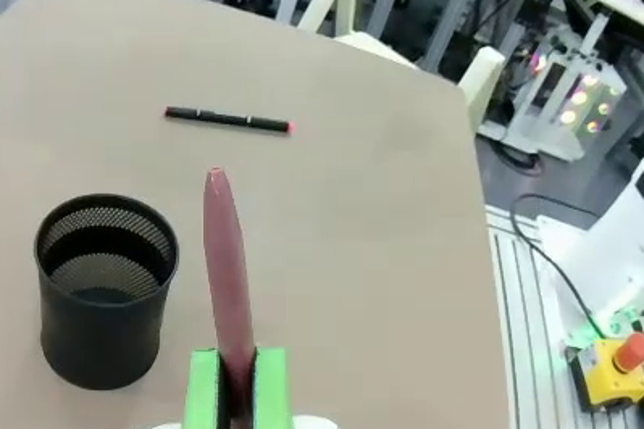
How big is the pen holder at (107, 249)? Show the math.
Physical span ~ 12.3 cm
Edge pixels: (107, 195), (107, 387)
Apparent span = 387 - 195 = 192 px
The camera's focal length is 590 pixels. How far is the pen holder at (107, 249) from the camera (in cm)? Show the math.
Depth = focal length * physical span / apparent span = 590 * 12.3 / 192 = 37.8 cm
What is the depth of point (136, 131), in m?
0.55
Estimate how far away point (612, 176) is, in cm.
255.2
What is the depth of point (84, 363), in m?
0.34
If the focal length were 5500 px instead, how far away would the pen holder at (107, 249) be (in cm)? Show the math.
Depth = focal length * physical span / apparent span = 5500 * 12.3 / 192 = 352.3 cm
